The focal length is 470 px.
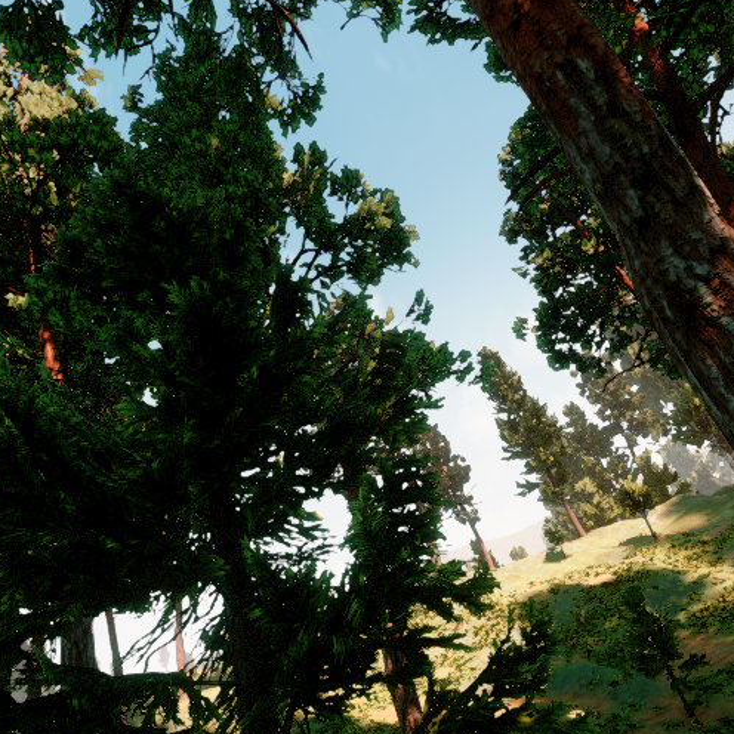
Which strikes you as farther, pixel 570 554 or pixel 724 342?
pixel 570 554

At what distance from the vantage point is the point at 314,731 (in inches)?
679

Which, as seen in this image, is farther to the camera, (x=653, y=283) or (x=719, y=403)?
(x=653, y=283)

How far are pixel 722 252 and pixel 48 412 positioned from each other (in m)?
4.78

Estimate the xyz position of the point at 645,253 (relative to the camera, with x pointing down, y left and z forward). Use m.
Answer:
(-0.84, -2.12, 3.57)

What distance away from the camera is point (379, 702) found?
71.6 ft

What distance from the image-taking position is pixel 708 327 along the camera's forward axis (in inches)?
127

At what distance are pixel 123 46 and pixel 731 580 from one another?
2978 centimetres

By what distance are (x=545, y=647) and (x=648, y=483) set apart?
195ft

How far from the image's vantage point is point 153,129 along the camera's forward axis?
14.4 m

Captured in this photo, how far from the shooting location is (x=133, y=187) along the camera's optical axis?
585 cm

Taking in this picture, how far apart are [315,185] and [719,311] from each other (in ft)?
29.0

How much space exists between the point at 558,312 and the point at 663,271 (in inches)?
662

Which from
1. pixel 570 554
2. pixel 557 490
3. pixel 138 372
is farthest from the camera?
pixel 557 490

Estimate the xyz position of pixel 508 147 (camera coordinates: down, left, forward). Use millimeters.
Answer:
(-10981, -7264, 24826)

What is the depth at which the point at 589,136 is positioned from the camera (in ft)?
12.8

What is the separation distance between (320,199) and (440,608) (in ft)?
31.3

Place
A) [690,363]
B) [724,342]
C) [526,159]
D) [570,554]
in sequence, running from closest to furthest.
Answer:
[724,342]
[690,363]
[526,159]
[570,554]

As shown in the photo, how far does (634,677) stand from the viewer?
1512 cm

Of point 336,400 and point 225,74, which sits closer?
point 336,400

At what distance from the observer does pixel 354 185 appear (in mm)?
13371

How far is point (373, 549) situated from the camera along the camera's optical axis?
9.31ft

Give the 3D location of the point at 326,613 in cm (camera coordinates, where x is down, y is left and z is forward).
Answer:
(183, 29, 335)
